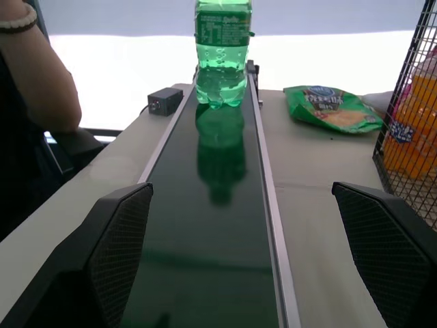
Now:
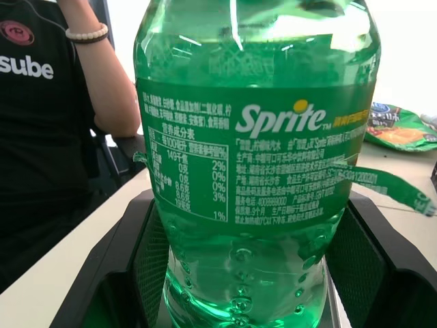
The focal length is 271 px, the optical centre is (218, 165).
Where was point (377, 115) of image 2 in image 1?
[323, 99]
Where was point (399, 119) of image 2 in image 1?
[343, 102]
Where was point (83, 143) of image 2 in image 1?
[17, 142]
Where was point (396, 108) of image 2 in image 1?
[340, 91]
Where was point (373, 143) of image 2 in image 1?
[320, 126]
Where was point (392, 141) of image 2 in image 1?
[337, 124]
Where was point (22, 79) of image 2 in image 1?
out of view
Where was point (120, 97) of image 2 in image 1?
[55, 89]
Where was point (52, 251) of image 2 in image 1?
out of view
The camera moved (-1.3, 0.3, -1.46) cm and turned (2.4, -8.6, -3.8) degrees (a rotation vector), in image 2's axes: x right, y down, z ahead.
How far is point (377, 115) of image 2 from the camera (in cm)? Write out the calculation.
In image 1: (323, 99)
Lens distortion: small
Without the rotation = (323, 99) rotated by (-2.4, 8.6, 3.8) degrees = (376, 115)
Disparity in x = 376 − 377 = -1 px, too small to triangulate
Depth ≈ 48.9 cm
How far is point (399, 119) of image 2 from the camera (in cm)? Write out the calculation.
In image 1: (343, 102)
Lens distortion: small
Without the rotation = (343, 102) rotated by (-2.4, 8.6, 3.8) degrees = (399, 119)
Disparity in x = 399 − 399 = 0 px, too small to triangulate
Depth ≈ 48.4 cm
